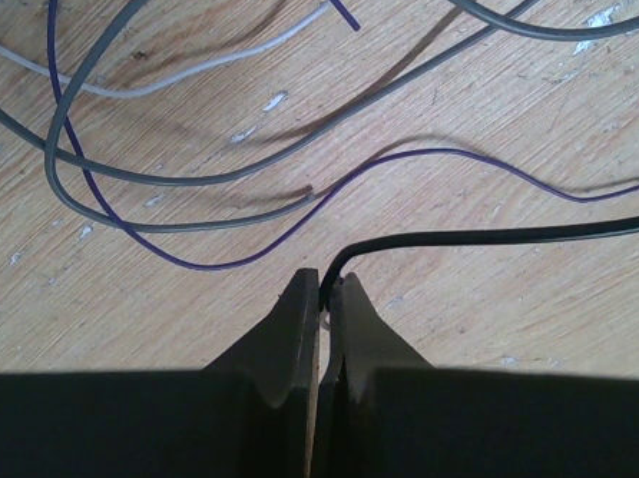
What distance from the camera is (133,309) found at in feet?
0.72

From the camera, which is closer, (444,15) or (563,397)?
(563,397)

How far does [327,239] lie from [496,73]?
3.30 inches

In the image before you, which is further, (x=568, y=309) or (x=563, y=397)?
(x=568, y=309)

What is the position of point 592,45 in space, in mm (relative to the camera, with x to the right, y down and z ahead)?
(90, -64, 181)

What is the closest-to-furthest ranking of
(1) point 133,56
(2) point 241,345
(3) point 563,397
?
(3) point 563,397 → (2) point 241,345 → (1) point 133,56

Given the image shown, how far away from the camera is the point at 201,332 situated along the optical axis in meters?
0.23

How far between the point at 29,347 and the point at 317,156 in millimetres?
137

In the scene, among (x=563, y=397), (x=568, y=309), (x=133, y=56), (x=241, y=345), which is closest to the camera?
(x=563, y=397)

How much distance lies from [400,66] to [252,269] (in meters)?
0.09

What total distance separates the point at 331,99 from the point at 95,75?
0.07m

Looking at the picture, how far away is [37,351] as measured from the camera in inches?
8.81

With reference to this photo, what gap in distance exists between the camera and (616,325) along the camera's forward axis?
280 mm

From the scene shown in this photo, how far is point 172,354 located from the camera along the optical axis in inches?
9.37

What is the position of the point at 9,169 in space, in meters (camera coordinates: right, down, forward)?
(-0.097, -0.022, 0.174)

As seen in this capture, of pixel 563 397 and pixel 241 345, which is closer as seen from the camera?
pixel 563 397

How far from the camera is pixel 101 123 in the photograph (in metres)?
0.17

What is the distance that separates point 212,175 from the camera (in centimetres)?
18.8

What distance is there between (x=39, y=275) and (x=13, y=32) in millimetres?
88

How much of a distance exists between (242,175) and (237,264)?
0.155 ft

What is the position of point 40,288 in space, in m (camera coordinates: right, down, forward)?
(-0.102, 0.018, 0.205)

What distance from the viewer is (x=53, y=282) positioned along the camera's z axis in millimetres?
204

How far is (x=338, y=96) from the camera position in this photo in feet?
0.58
